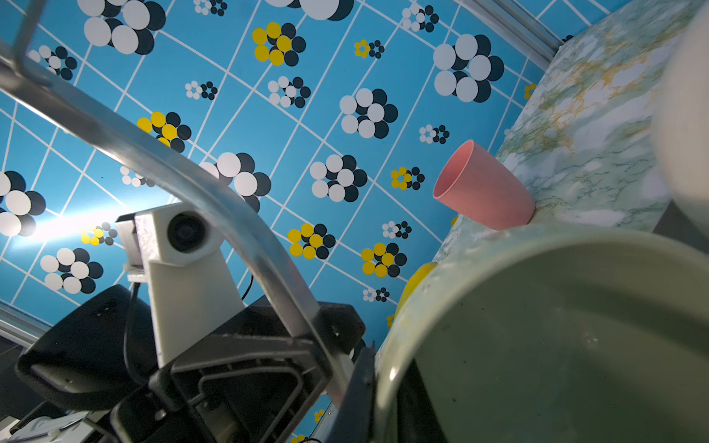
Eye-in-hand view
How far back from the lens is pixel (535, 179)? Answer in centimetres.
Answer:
32.5
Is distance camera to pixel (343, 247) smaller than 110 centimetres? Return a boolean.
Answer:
true
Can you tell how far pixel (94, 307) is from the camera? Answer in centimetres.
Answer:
19.7
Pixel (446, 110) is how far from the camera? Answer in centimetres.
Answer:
53.4
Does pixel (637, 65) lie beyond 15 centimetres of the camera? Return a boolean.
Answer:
true
